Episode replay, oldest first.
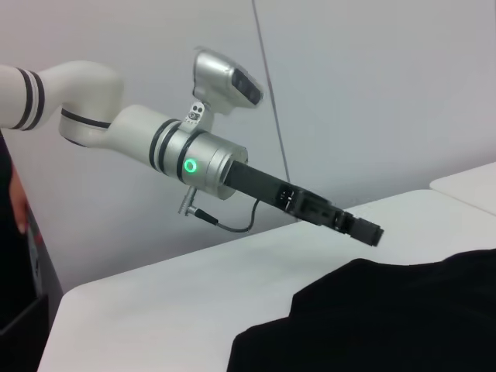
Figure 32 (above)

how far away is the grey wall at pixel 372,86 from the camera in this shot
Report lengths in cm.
Around 77.2 centimetres.
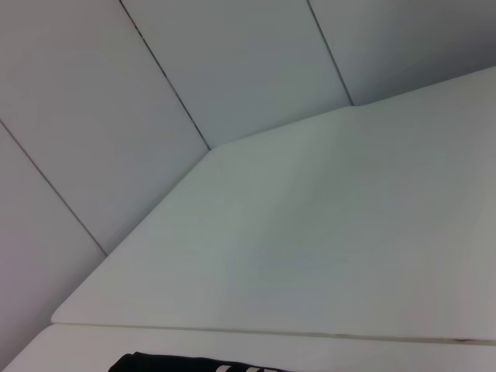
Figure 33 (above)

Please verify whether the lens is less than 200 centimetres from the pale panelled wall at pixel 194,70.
Yes.
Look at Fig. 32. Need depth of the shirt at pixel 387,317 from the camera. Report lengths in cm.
Around 45.8 centimetres.
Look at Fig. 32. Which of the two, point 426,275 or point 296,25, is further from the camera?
Point 296,25.
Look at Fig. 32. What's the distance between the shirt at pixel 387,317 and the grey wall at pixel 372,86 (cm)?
Around 43.4 centimetres.
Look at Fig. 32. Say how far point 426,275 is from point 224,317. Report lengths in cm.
Around 22.7 centimetres.
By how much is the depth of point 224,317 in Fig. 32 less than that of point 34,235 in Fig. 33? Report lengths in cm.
33.3 centimetres.
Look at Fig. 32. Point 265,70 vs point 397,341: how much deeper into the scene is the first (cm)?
Around 31.5 centimetres.
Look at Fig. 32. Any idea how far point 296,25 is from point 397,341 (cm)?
Around 49.3 centimetres.
